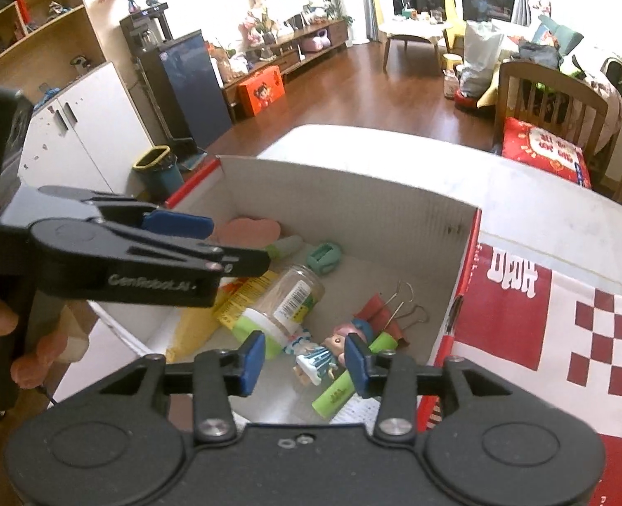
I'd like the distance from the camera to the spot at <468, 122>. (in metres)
1.889
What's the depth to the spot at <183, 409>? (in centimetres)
24.4
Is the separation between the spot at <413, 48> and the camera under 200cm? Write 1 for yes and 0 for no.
0
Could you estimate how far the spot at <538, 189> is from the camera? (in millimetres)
361
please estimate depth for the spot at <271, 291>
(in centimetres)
26.1
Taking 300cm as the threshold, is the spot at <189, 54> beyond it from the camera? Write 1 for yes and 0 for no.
0
